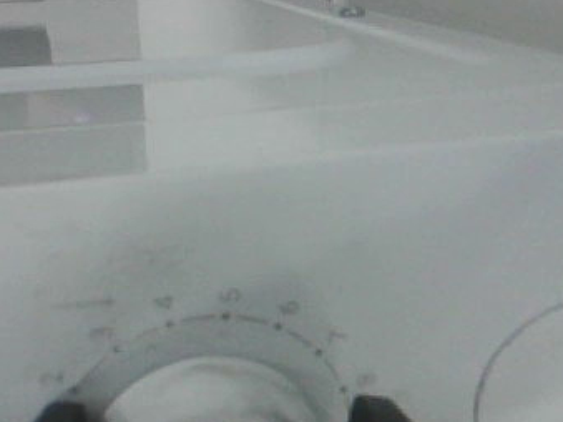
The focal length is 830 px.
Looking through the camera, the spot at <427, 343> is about 0.132 meters away.
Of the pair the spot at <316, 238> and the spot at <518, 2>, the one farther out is the spot at <518, 2>.
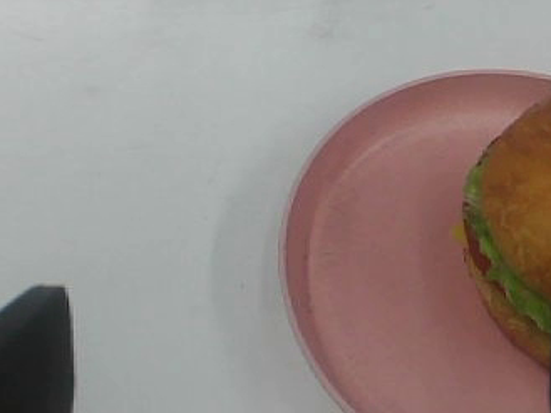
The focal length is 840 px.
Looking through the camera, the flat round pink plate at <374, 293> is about 0.397 meters away.
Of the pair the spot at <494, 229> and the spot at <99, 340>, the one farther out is the spot at <99, 340>.
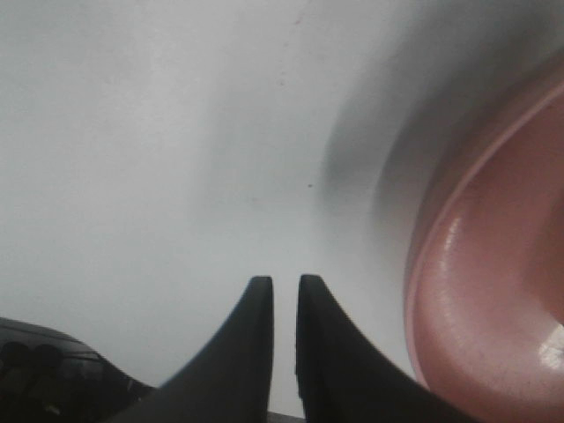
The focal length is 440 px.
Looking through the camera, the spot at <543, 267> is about 0.189 meters away.
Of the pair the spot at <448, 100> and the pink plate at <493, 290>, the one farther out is the pink plate at <493, 290>.
